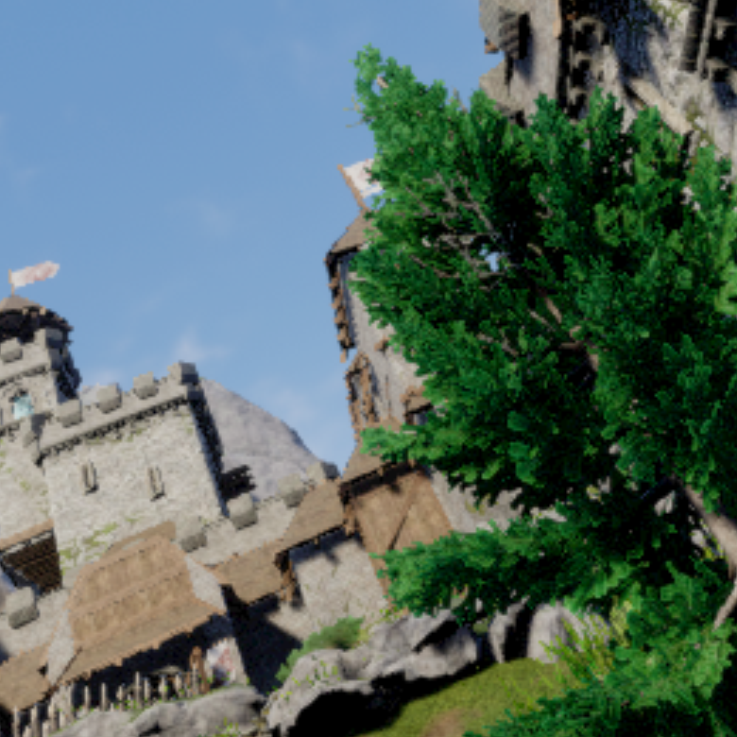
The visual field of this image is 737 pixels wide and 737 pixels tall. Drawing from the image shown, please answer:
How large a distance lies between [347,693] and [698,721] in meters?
18.8

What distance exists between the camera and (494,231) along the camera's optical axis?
577 cm

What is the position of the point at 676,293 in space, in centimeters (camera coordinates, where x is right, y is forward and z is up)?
(142, 404, 35)

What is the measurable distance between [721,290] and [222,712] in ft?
88.1

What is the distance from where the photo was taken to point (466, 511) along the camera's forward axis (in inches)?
1339

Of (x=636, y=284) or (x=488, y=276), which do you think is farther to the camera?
(x=488, y=276)

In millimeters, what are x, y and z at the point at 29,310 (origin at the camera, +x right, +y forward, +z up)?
(-26704, 79084, 5586)

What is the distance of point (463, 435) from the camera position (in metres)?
5.70

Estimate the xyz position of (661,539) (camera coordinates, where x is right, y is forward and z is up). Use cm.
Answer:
(175, 543, -97)

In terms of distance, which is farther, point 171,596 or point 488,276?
point 171,596

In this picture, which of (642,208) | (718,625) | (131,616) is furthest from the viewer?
(131,616)

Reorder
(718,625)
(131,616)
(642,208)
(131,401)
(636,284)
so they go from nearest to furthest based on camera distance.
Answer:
(636,284)
(718,625)
(642,208)
(131,616)
(131,401)

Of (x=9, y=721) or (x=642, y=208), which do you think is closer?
(x=642, y=208)

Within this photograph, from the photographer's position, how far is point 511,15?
20625 millimetres

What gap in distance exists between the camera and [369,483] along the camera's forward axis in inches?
1501

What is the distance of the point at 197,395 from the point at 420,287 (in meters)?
65.4

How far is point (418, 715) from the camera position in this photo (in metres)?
22.2

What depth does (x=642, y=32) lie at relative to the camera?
1691 centimetres

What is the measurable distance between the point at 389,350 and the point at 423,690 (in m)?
17.3

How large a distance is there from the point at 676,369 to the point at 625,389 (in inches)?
10.1

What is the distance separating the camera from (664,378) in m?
4.18

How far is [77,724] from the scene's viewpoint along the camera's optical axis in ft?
96.4

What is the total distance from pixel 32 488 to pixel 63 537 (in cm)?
700
